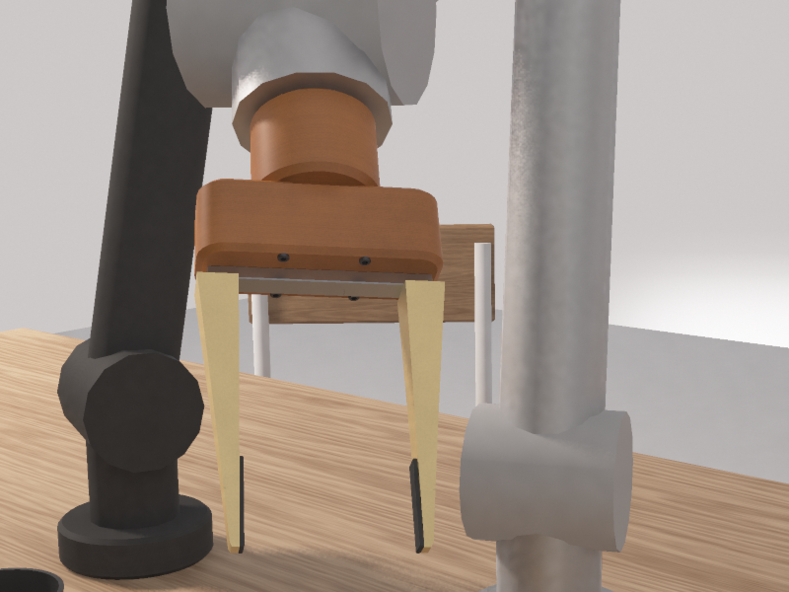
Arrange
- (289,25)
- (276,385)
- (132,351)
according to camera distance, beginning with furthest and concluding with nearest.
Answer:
(276,385)
(132,351)
(289,25)

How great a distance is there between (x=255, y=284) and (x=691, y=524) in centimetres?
75.2

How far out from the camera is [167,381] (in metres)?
1.087

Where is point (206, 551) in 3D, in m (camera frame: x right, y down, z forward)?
(-0.160, 0.217, 1.134)

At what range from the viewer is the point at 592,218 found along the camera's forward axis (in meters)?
0.888

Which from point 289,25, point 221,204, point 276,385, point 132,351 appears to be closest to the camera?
point 221,204

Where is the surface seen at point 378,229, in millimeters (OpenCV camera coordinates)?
(-7, -28, 557)

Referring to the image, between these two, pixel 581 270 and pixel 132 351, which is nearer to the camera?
pixel 581 270

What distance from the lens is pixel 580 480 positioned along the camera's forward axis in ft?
2.824

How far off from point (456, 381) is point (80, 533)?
3737 millimetres

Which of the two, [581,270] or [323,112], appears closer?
[323,112]

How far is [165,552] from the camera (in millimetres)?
1095

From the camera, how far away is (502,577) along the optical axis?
0.911m

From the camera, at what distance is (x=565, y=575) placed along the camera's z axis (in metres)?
0.888

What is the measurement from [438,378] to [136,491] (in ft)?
2.053

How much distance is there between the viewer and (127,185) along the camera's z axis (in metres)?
1.081

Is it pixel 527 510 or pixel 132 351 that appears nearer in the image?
pixel 527 510

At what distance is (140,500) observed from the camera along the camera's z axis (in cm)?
110.9

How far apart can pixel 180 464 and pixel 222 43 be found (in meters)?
0.871

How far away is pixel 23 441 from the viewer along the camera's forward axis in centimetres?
151.7

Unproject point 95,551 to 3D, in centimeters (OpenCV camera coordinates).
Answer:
(-24.5, 20.9, 108.9)

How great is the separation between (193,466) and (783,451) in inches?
110.35

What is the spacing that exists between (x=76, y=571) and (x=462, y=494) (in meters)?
0.390
